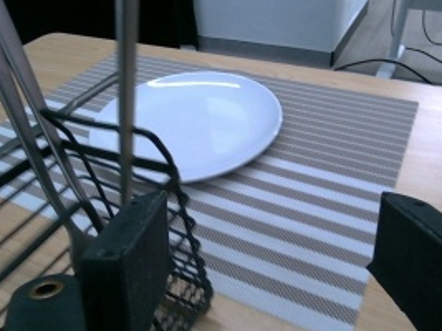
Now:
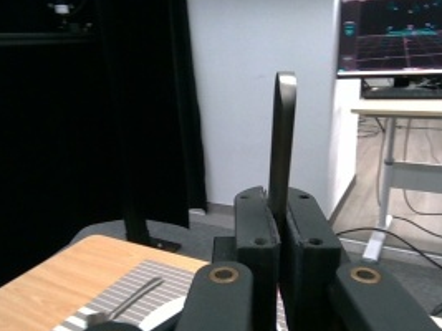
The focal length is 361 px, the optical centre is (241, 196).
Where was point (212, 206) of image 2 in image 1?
[205, 41]
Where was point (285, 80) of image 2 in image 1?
out of view
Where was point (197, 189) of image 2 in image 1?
[185, 17]
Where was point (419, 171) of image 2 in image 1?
out of view
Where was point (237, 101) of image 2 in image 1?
out of view
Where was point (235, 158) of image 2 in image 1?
out of view
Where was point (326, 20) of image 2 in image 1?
out of view
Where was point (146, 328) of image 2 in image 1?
[113, 109]
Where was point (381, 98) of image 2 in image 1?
out of view
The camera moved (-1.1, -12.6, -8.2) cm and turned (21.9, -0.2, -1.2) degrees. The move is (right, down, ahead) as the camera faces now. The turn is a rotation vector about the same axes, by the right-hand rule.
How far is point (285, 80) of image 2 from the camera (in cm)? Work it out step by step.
Match in image 1: out of view, so can't triangulate
Estimated depth ≈ 8.5 cm
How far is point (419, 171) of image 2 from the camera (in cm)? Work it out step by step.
Match in image 1: out of view, so can't triangulate
Estimated depth ≈ 179.7 cm
